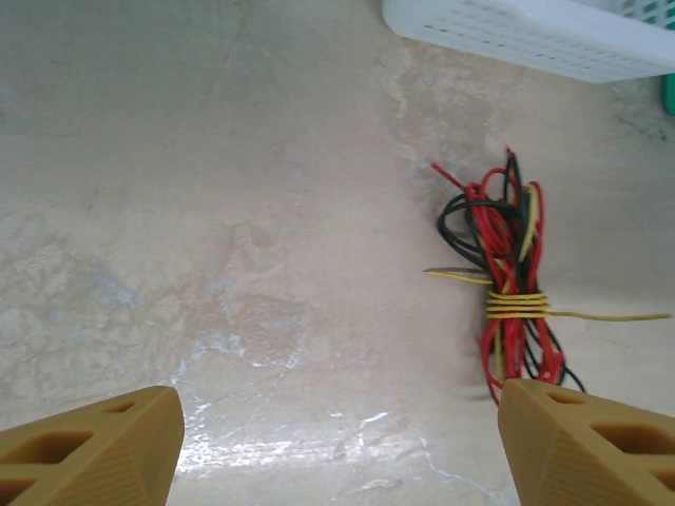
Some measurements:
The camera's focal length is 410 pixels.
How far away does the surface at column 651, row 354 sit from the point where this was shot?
34.2 cm

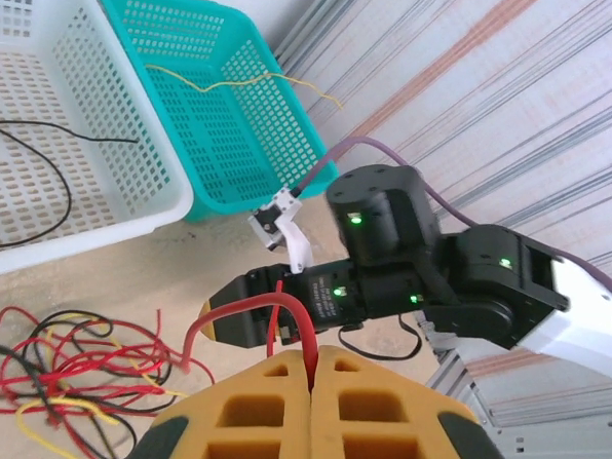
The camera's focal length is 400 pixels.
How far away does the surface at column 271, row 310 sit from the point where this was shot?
32.8 cm

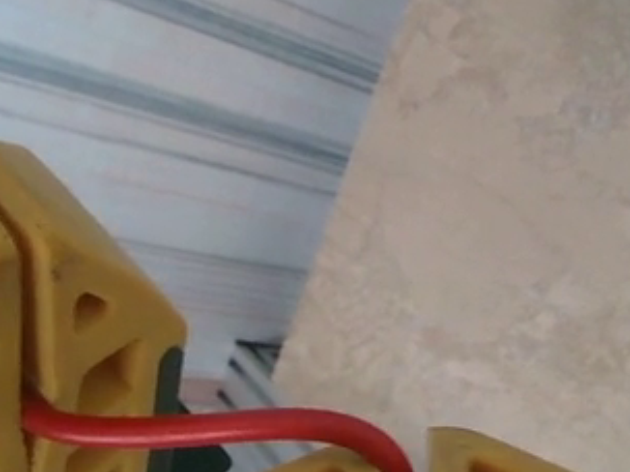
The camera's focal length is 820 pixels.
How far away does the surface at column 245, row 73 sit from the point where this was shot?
63.4 cm

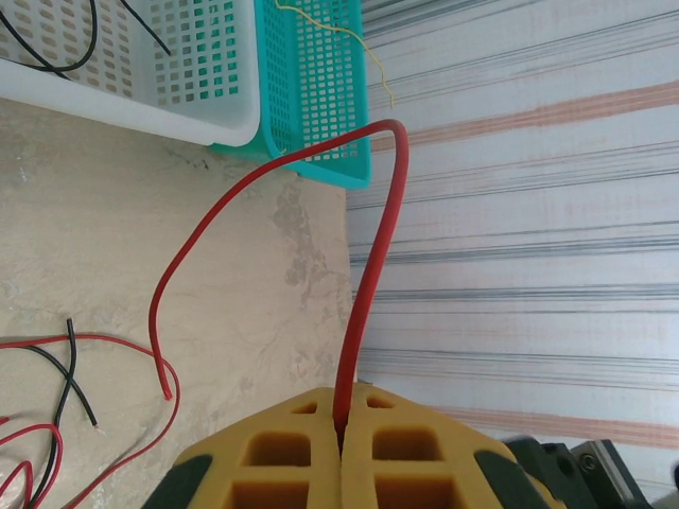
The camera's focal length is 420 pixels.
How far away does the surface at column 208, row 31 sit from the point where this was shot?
35.6 cm

